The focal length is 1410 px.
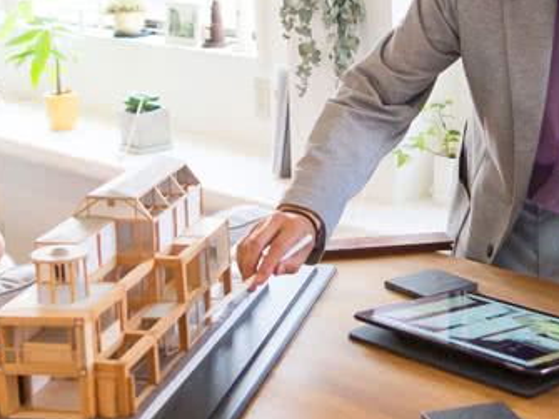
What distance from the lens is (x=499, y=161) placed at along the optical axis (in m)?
1.99

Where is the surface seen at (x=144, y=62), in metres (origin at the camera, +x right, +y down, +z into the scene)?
(-0.43, -0.47, 4.59)

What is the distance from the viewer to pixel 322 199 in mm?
1872

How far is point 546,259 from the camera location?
6.67ft

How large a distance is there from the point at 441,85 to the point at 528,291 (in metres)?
1.73

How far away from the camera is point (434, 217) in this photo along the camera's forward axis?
3458mm

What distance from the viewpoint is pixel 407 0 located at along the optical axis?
340 centimetres

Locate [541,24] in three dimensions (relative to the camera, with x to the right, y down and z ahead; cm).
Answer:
(36, -25, 188)

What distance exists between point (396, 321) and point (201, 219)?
0.27 m

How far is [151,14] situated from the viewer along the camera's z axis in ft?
15.3

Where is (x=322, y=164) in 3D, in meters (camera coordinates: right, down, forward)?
(0.06, -0.06, 1.91)

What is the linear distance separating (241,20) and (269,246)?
254 cm

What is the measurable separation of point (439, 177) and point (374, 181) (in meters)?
0.19

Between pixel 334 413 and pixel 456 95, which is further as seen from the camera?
pixel 456 95

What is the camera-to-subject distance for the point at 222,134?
4.35 meters

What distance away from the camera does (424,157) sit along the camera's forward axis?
363cm

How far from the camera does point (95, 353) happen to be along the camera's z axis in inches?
54.3

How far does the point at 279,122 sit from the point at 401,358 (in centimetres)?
223

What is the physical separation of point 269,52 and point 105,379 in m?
2.60
